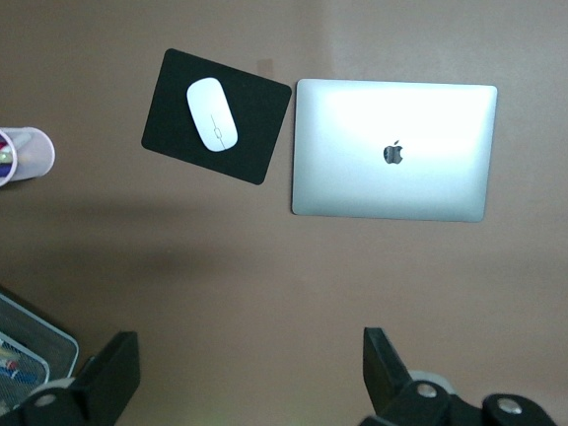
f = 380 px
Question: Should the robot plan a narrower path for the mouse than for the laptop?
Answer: yes

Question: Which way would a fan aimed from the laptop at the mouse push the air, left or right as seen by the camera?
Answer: left

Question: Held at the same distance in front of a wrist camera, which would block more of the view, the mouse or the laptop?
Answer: the laptop

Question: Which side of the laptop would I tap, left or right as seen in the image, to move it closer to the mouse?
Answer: right

